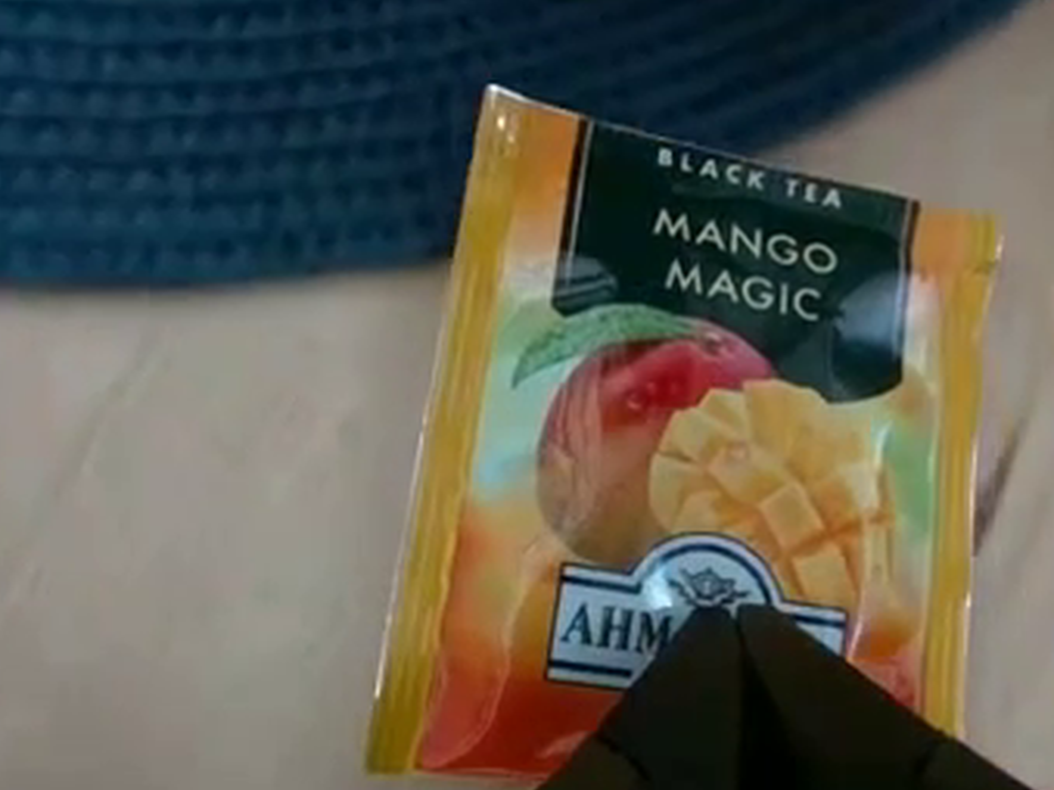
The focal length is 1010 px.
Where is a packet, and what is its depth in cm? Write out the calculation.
Location: (704, 412)
Opposite edges: (426, 427), (968, 521)
Apparent span = sqrt((968 - 426)**2 + (521 - 427)**2) = 550 px
Actual span ~ 6.2 cm
Distance from the camera = focal length * actual span / apparent span = 1010 * 6.2 / 550 = 11.4 cm
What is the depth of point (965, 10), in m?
0.13
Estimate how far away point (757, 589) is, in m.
0.11
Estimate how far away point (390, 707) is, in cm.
10.3
